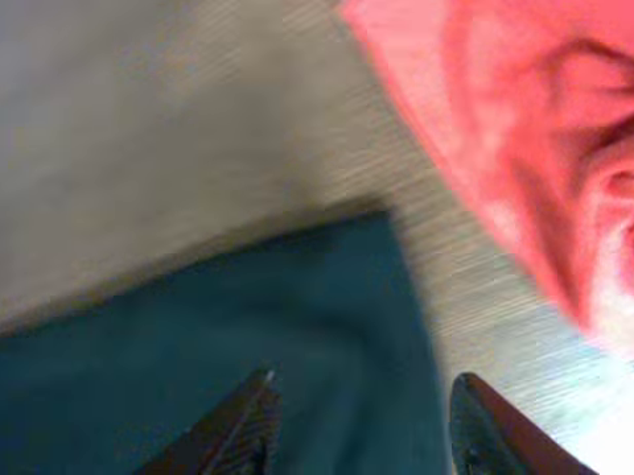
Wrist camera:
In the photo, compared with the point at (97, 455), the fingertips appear higher.
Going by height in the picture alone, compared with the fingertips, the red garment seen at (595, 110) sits higher.
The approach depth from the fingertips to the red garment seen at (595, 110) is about 7 cm.
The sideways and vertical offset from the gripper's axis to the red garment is 7 cm to the right and 5 cm up.
